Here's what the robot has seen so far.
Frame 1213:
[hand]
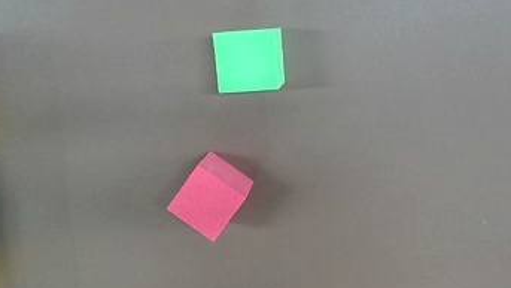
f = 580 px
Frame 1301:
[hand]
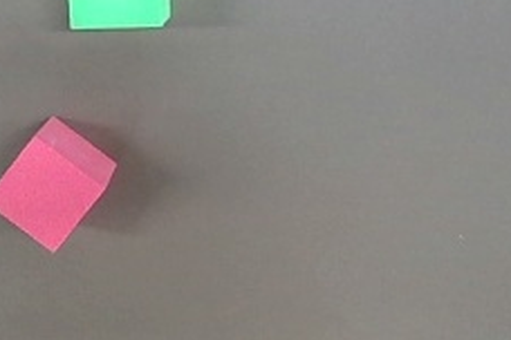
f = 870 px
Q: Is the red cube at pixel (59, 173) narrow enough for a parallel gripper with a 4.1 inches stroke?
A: yes
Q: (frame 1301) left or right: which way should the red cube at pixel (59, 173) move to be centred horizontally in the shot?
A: right
